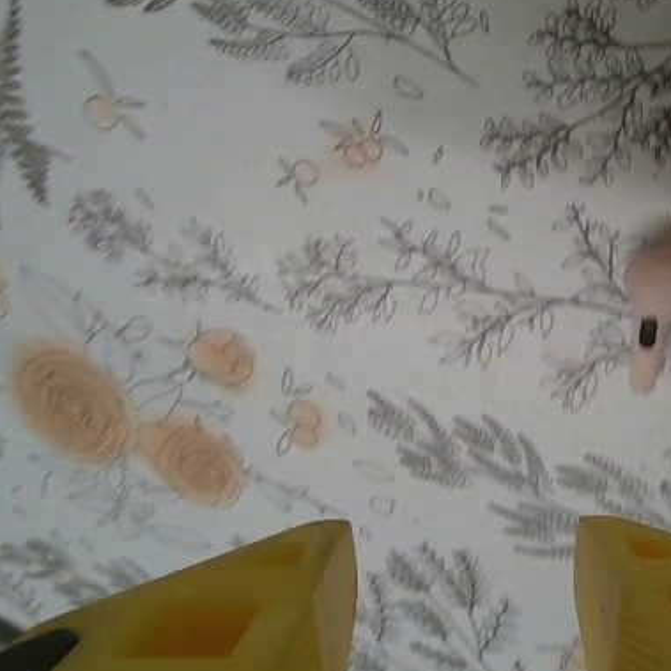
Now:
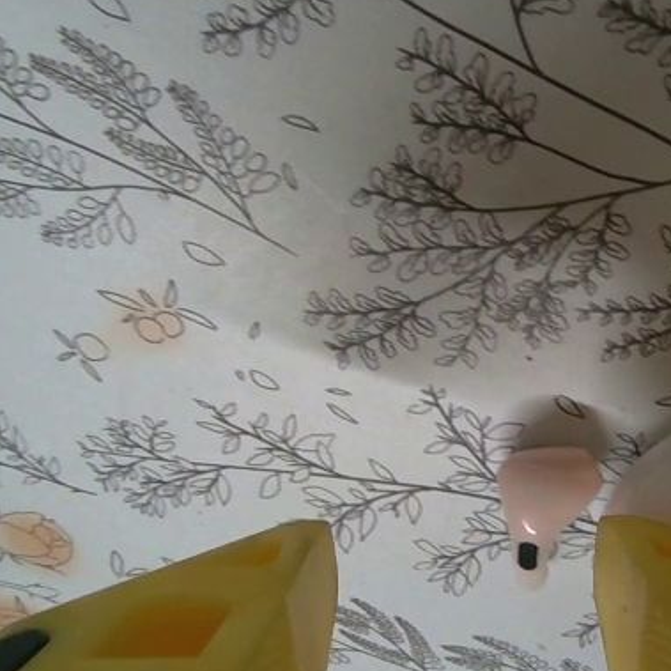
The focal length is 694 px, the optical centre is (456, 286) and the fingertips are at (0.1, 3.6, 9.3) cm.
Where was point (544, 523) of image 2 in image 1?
[660, 313]
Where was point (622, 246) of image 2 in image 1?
out of view
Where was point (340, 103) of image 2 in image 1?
out of view
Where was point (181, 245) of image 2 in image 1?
[392, 80]
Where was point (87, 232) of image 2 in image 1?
[321, 71]
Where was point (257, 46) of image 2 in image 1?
out of view
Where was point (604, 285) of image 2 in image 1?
out of view
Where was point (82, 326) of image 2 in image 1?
[302, 154]
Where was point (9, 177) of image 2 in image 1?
[271, 27]
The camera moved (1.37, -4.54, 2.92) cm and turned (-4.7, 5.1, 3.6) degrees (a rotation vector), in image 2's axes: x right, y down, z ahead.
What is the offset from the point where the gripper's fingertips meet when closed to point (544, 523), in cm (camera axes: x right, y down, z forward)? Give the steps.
In image 1: (660, 313)
Lens distortion: small
Without the rotation = (660, 313) rotated by (4.7, -5.1, -3.6) degrees = (594, 245)
Shift in y = 245 - 523 = -278 px
Pixels from centre = 245 - 286 = -41 px
Depth = (focal length × move down - pixels from centre × move ahead) / shift = (694 × (-4.54) - (-41) × 2.92) / (-278) = (-3150.76 - (-119.72)) / (-278) = -3031.04 / (-278) = 10.9 cm
Right of the camera = (x - centre x) × depth / focal length = (544 - 456) × 10.9 / 694 = 1.4 cm
Down from the camera = (y - centre y) × depth / focal length = (523 - 286) × 10.9 / 694 = 3.7 cm
From the fingertips = (right, down, depth) - fingertips = (1.4, 3.7, 10.9) - (0.1, 3.6, 9.3) = (1.3, 0.1, 1.6) cm
If I closed now, would that point be between the fingertips? maybe
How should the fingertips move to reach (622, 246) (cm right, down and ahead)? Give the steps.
In image 1: out of view, so can't triangulate
Depth by eye ≈ 9.5 cm
Right of the camera = (x - centre x) × depth / focal length = (622 - 456) × 9.5 / 694 = 2.3 cm
Down from the camera = (y - centre y) × depth / focal length = (246 - 286) × 9.5 / 694 = -0.5 cm
From the fingertips = (right, down, depth) - fingertips = (2.3, -0.5, 9.5) - (0.1, 3.6, 9.3) = (2.2, -4.1, 0.2) cm
If I closed now, would that point be between the fingertips? no
